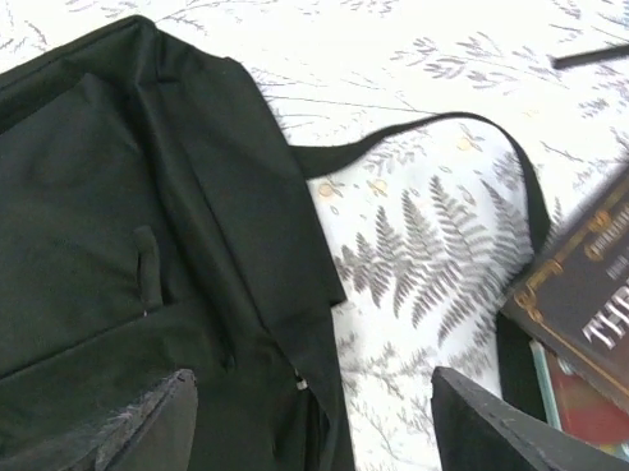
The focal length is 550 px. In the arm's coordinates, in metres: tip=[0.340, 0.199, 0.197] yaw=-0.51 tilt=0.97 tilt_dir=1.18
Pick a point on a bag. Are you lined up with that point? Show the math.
Bag: pixel (47, 236)
Going straight down, the gripper lands at: (367, 369)
Gap right in the image: about -0.168 m
Gap up in the image: about 0.072 m
Image right, in the arm's axes = (cos(yaw), sin(yaw)) = (cos(-0.51), sin(-0.51)) = (0.873, -0.488)
Image up, in the arm's axes = (-sin(yaw), cos(yaw)) = (0.488, 0.873)
Move = gap right * image right + gap up * image up = -0.168 * (0.873, -0.488) + 0.072 * (0.488, 0.873) = (-0.112, 0.145) m
Target = tip + move = (0.340, 0.199) + (-0.112, 0.145) = (0.228, 0.344) m
Distance to move = sqrt((-0.112)^2 + 0.145^2) = 0.183 m
Lined up (within 0.02 m)? 0.183 >= 0.02, so no
